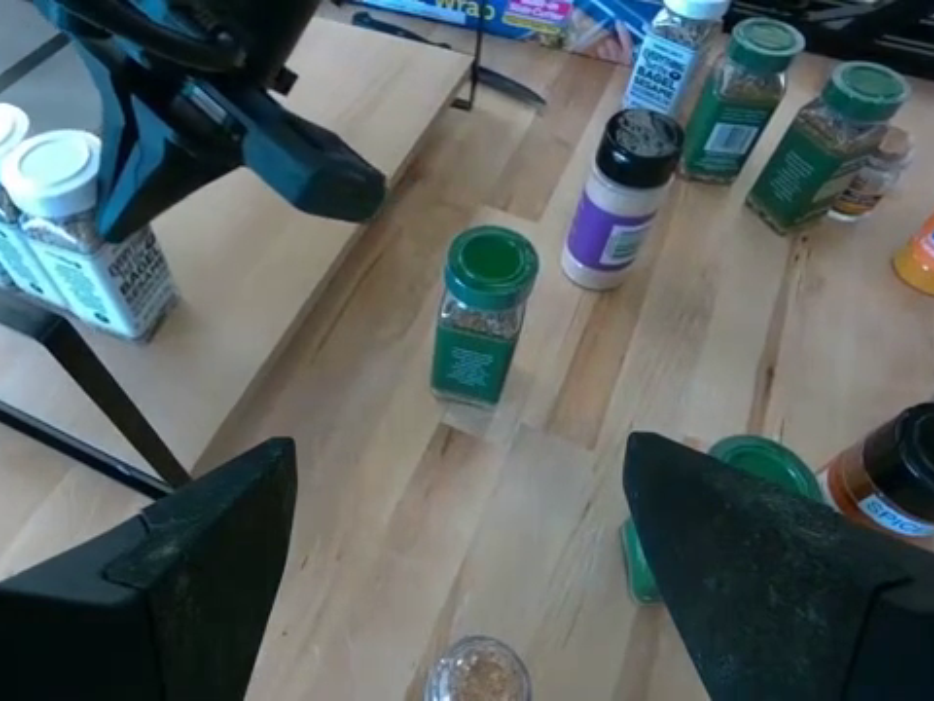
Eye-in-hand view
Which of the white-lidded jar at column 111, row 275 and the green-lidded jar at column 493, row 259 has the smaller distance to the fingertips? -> The green-lidded jar.
